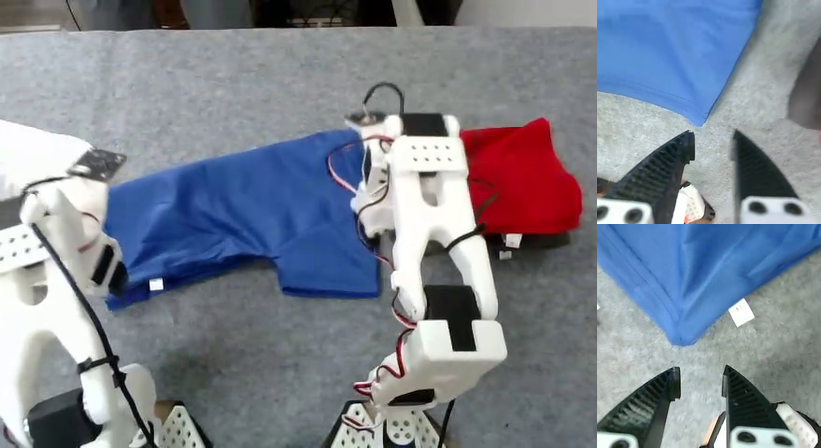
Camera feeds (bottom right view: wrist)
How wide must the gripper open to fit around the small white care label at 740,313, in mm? Around 17 millimetres
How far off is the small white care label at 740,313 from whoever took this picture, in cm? Around 18.2 centimetres
